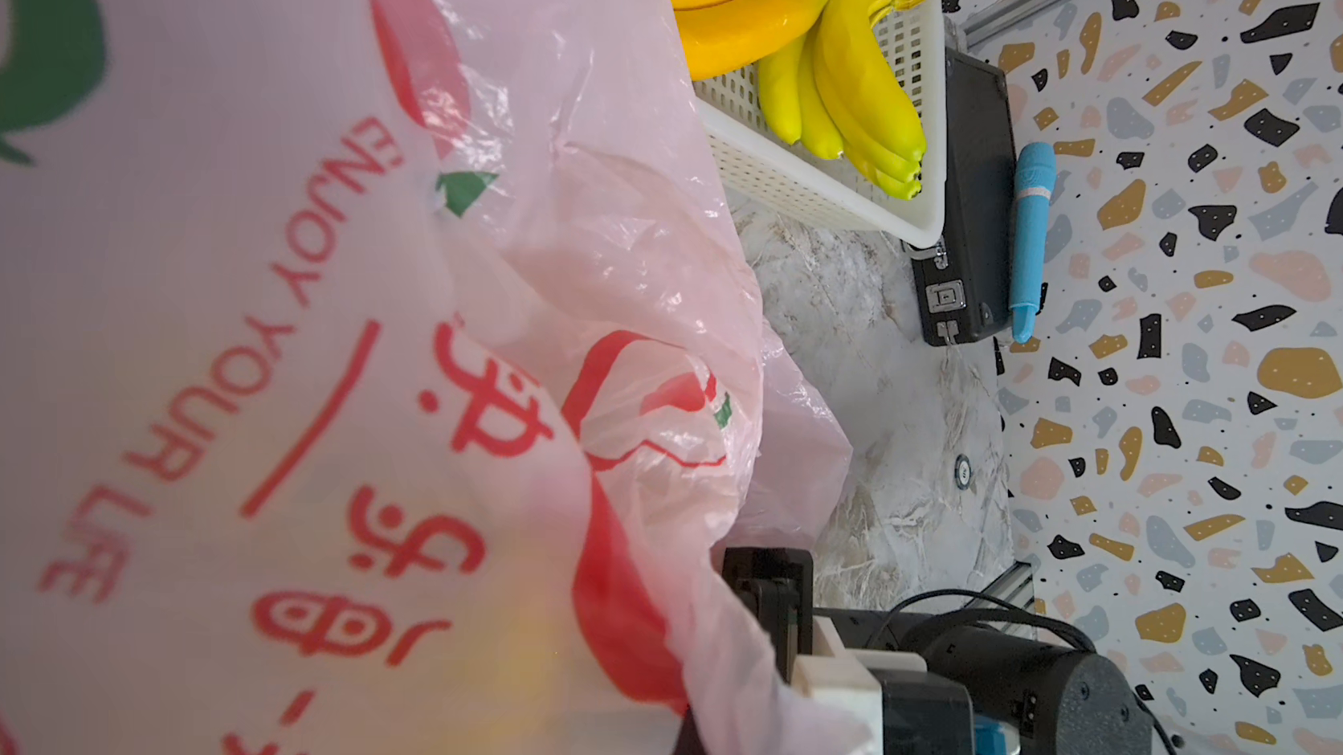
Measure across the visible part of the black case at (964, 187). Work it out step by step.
Physical size ≈ 30.6 cm
Edges: (959, 343), (970, 57)
Apparent size = √((970 - 959)² + (343 - 57)²) = 286 px
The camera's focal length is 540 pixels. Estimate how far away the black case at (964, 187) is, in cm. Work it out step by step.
Distance = focal length · physical size / apparent size = 540 · 30.6 / 286 = 57.8 cm
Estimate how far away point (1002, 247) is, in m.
0.639
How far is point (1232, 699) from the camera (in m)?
0.647
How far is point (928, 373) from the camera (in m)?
0.616
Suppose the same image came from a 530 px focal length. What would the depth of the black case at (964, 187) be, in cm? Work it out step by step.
Distance = focal length · physical size / apparent size = 530 · 30.6 / 286 = 56.7 cm
